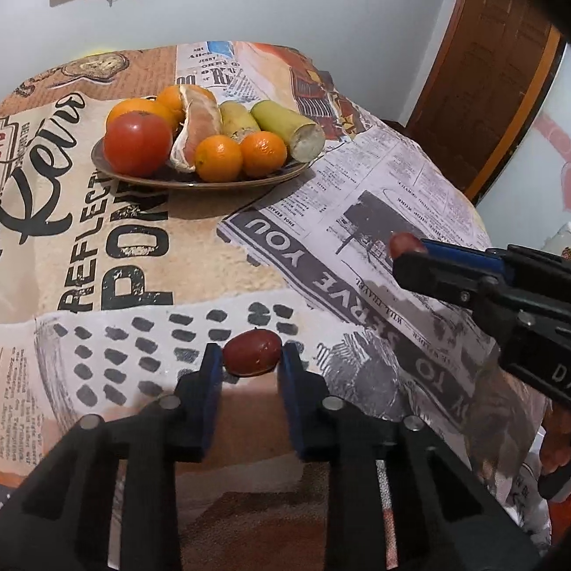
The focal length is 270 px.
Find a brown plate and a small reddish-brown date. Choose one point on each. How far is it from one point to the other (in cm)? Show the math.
Brown plate: pixel (138, 175), depth ≈ 15.6 cm
Small reddish-brown date: pixel (252, 353), depth ≈ 11.4 cm
Difference across the image ≈ 12.5 cm
Depth difference = 15.6 - 11.4 = 4.2 cm
Distance = √(difference across the image² + depth difference²) = √(12.5² + 4.2²) = 13.2 cm
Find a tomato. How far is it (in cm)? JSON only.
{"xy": [138, 142], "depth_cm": 14.1}
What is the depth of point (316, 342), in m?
0.137
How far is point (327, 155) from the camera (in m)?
0.245
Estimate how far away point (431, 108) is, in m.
1.351
